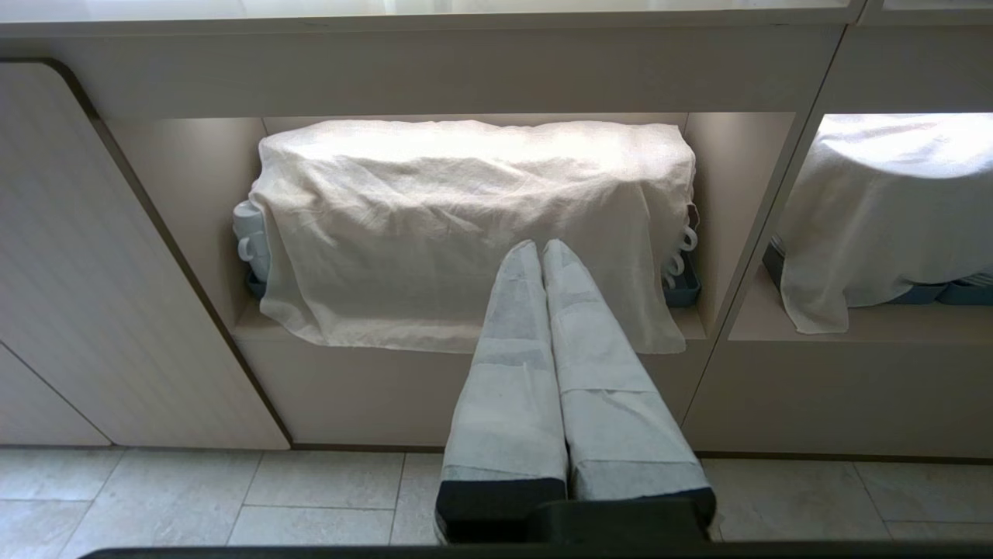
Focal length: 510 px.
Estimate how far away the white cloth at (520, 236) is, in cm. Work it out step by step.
Physical size ≈ 67.4 cm
Opposite edges: (267, 235), (681, 238)
Size in the image = sqrt((681 - 267)^2 + (238 - 235)^2) = 414 px
Distance from the camera = focal length * physical size / size in the image = 510 * 67.4 / 414 = 83.0 cm
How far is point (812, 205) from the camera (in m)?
0.83
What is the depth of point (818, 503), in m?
1.04
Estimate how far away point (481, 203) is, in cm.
81.7
